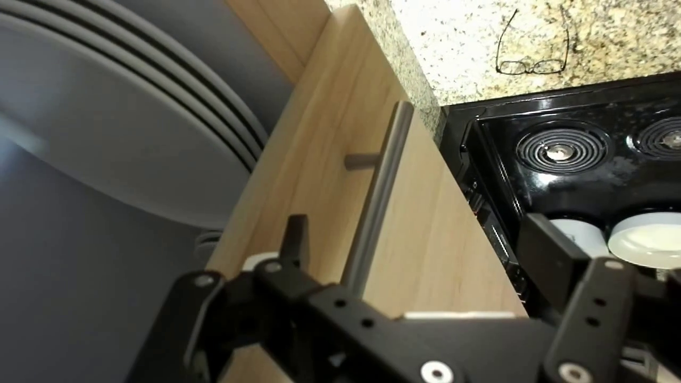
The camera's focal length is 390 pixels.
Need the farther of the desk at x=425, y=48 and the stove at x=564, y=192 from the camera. The stove.
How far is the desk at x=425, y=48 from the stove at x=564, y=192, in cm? Roughly 66.1 centimetres.
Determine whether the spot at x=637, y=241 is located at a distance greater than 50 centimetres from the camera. Yes.
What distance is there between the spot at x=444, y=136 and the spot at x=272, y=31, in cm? Roughly 93.7 centimetres.
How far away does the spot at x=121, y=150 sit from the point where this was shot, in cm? Roughly 26.4 centimetres.
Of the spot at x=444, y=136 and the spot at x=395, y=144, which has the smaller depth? The spot at x=395, y=144.
